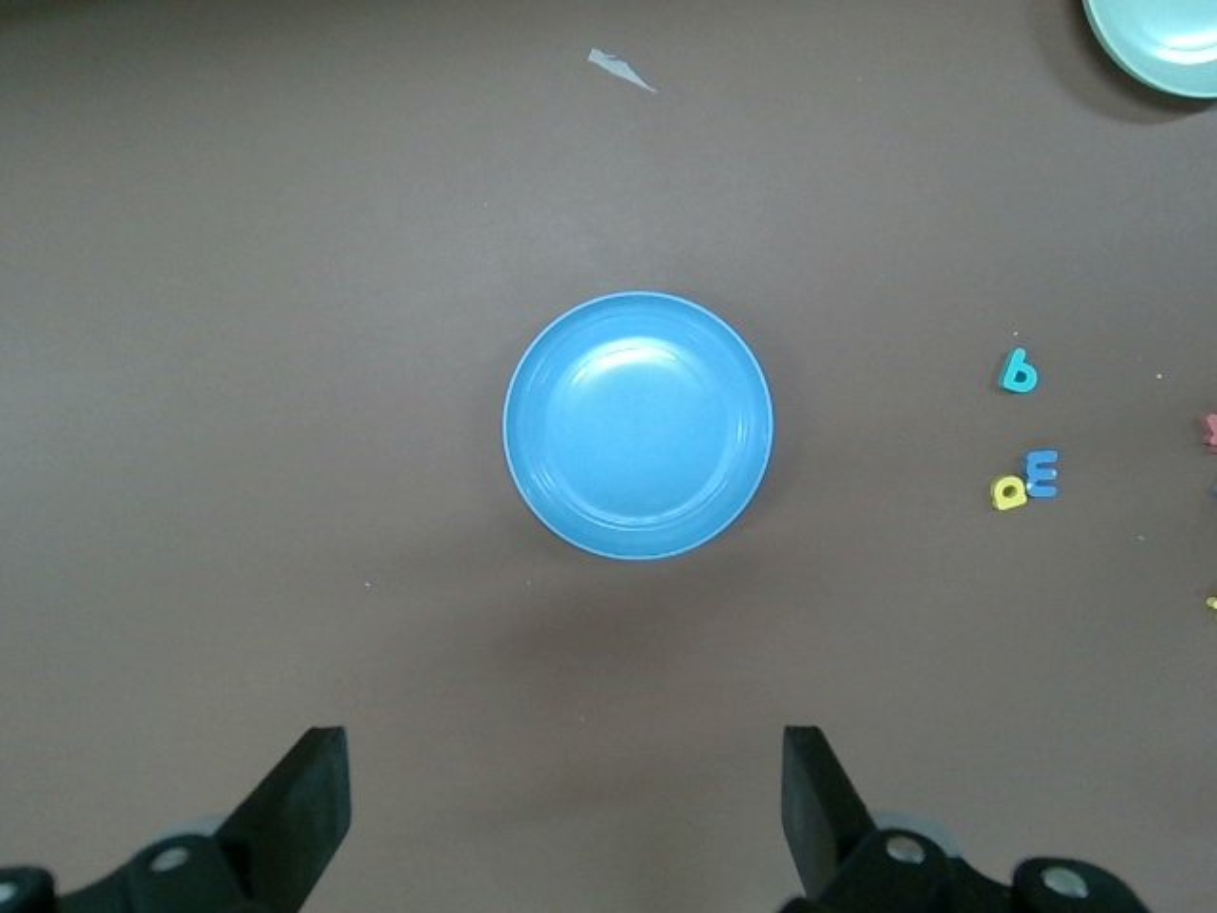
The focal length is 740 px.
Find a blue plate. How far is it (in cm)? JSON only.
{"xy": [639, 409], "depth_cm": 55.7}
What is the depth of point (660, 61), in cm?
52.8
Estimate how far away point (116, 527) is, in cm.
56.1
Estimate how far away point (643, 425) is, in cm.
55.9
